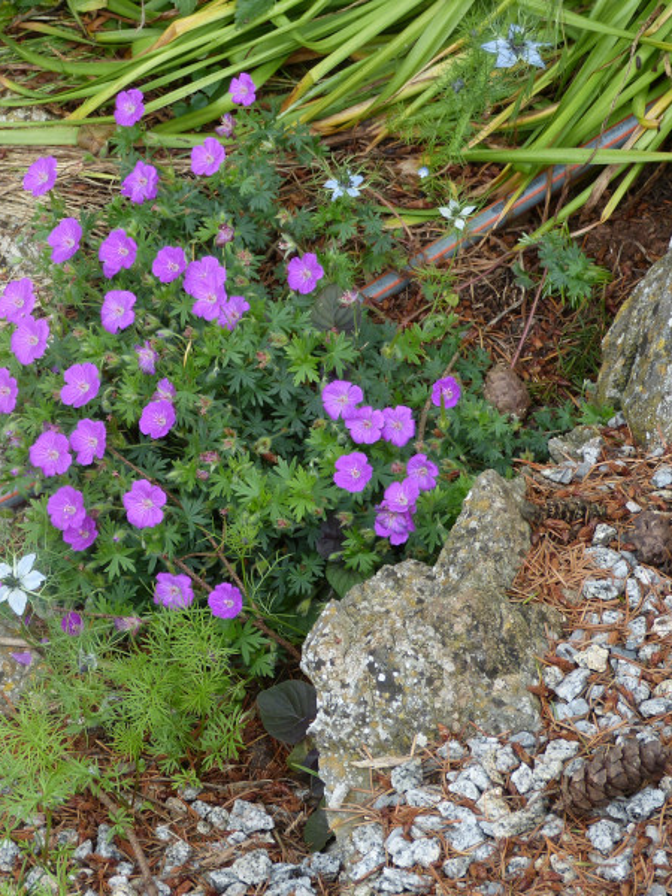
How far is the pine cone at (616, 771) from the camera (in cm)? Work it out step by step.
Edges: (561, 799), (668, 750)
Physical size ≈ 8.1 cm
Size in the image = √((668 - 561)² + (799 - 750)²) = 118 px
Focal length ≈ 3760 px
Distance from the camera = focal length · physical size / size in the image = 3760 · 8.1 / 118 = 258.1 cm
